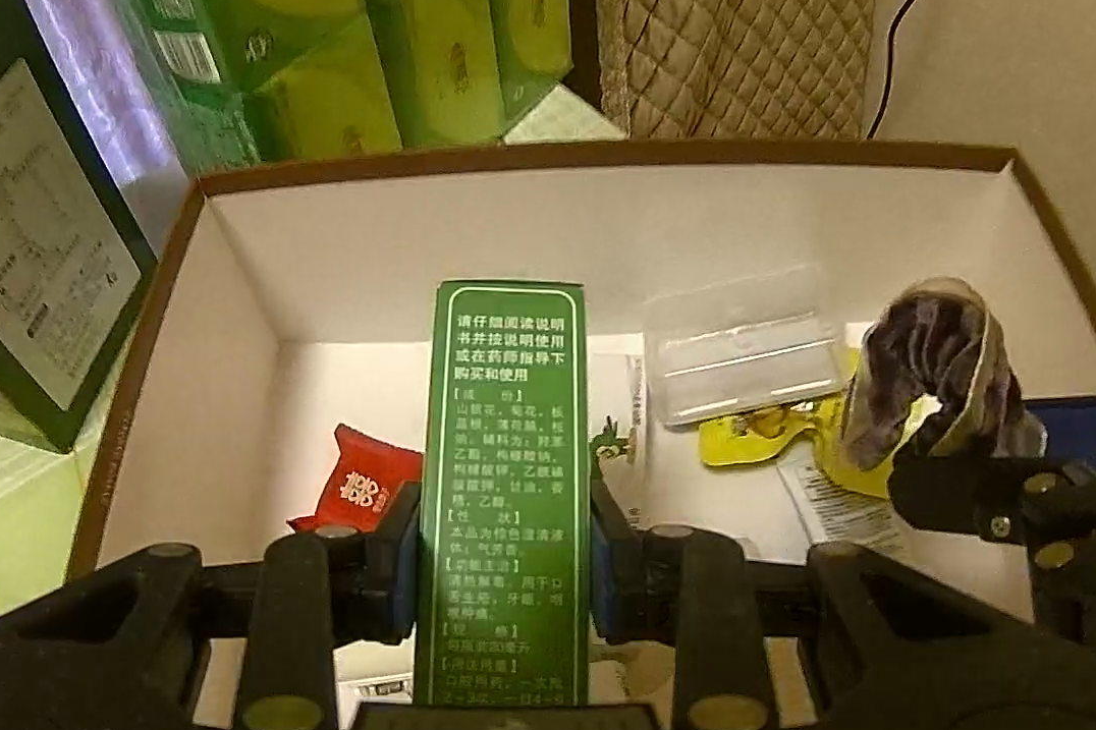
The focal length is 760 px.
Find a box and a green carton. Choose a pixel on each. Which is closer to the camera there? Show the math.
Box: at (1067, 240), depth ≈ 23.2 cm
Green carton: at (507, 464), depth ≈ 13.2 cm
Compare the depths: 13.2 < 23.2
Answer: green carton
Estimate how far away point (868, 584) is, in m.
0.083
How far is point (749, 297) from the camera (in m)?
0.338
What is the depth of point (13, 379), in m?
0.297
